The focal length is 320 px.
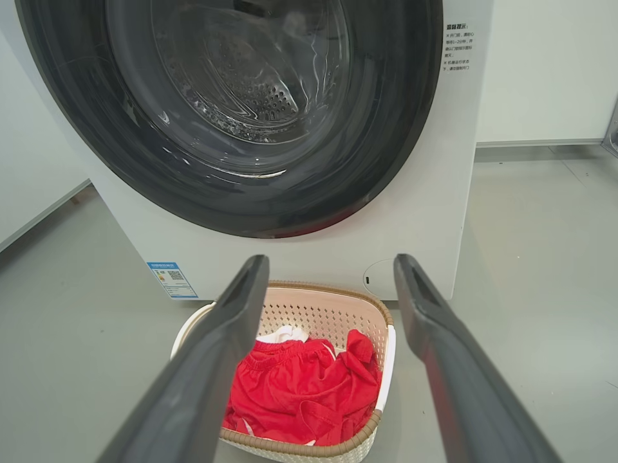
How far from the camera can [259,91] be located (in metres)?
0.477

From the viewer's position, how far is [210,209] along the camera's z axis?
505 millimetres

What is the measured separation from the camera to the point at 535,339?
19.37 inches

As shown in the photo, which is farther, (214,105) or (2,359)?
(2,359)

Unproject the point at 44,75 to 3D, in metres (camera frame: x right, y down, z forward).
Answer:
(-0.338, -0.199, 0.442)

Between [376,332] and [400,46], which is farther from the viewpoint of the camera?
[376,332]

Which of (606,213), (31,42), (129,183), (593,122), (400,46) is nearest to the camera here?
(400,46)

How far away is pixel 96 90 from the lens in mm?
461

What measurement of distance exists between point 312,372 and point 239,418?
0.403 feet

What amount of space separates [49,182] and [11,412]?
777mm

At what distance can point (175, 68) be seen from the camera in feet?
1.568

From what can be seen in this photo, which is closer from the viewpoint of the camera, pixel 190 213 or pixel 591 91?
pixel 190 213

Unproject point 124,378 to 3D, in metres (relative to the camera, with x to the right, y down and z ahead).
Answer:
(-0.356, 0.285, 0.623)

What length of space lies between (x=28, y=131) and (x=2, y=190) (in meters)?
0.210

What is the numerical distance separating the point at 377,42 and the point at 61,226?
4.345ft

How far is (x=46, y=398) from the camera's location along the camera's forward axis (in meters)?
0.620

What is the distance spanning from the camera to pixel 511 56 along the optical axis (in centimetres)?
85.1

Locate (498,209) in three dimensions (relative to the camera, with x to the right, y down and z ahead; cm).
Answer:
(52.0, -6.3, 82.7)

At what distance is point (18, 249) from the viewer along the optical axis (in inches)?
44.99

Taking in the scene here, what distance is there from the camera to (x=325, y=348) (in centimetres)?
50.2

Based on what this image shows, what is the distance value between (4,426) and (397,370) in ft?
2.389

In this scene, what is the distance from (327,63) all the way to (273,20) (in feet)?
0.278

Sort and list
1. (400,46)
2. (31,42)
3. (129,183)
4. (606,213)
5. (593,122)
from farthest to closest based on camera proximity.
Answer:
1. (593,122)
2. (606,213)
3. (129,183)
4. (31,42)
5. (400,46)
